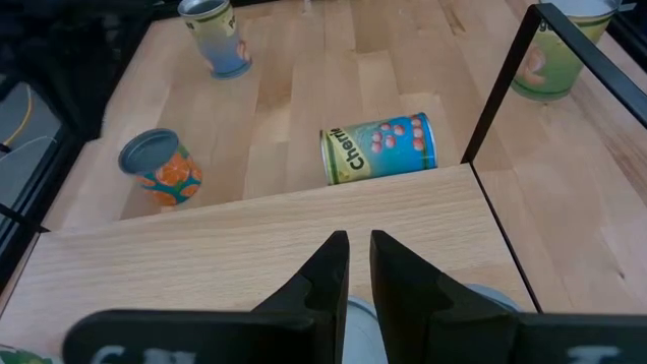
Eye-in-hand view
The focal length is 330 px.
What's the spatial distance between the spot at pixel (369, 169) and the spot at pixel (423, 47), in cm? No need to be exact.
27
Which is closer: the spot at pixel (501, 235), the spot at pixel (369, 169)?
spot at pixel (501, 235)
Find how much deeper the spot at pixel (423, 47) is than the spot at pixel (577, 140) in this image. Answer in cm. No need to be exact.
13
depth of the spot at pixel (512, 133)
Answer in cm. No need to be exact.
35
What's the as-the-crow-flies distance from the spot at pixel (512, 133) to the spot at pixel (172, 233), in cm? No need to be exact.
36
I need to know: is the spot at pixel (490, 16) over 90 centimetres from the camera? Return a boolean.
false
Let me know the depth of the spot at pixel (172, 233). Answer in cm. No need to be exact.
29
